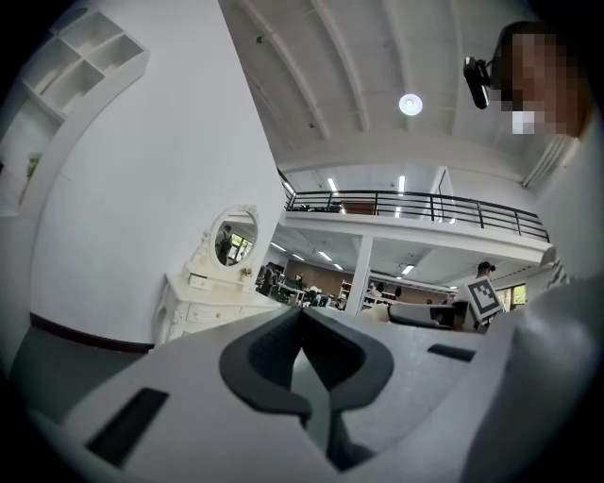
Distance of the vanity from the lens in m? approximately 0.69m
